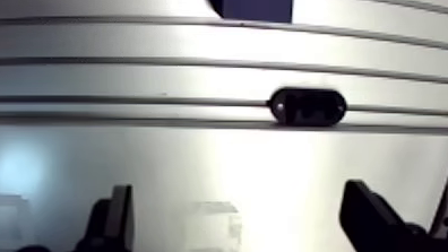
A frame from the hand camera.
Q: Distance of the smooth metal plate from the lens? Answer in meters.
A: 0.558
Q: What's the depth to the small black oval holder? Answer in meters.
A: 0.516
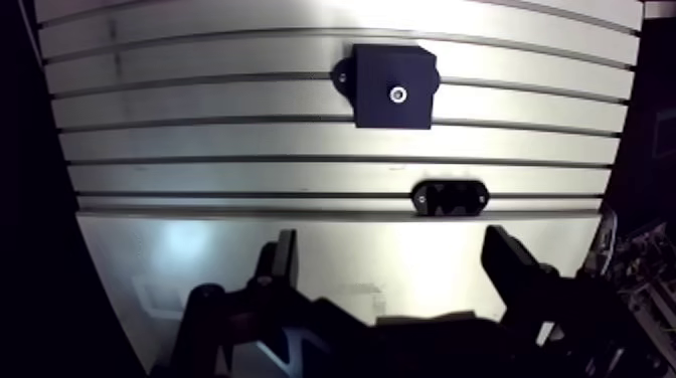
Q: Distance of the dark block from the lens? Answer in meters.
A: 0.334
Q: What's the depth to the small black holder? Answer in meters.
A: 0.464
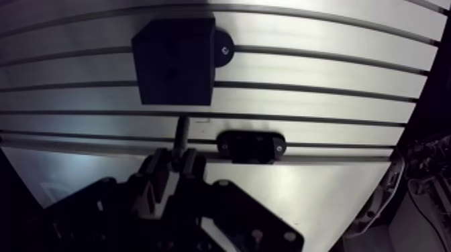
Q: Distance of the low black holder from the lens? Answer in meters.
A: 0.371
